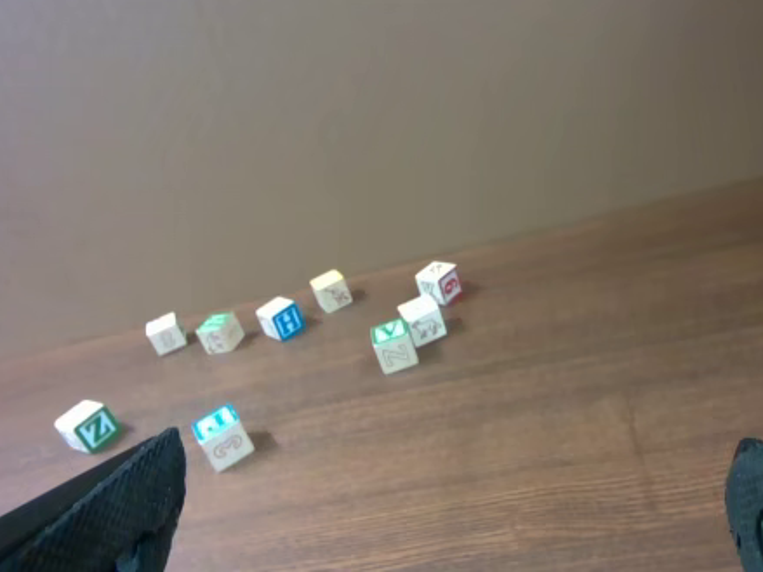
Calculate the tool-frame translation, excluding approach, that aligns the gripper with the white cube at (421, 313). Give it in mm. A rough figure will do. 32 mm to the left; 166 mm down
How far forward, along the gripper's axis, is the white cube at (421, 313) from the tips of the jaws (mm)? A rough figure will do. 336 mm
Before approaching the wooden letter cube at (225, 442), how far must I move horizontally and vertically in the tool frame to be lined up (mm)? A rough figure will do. 166 mm to the left; 213 mm down
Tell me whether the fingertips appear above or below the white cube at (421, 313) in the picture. below
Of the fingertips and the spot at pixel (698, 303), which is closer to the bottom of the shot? the fingertips
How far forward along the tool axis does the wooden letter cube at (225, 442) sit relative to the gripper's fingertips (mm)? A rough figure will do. 234 mm
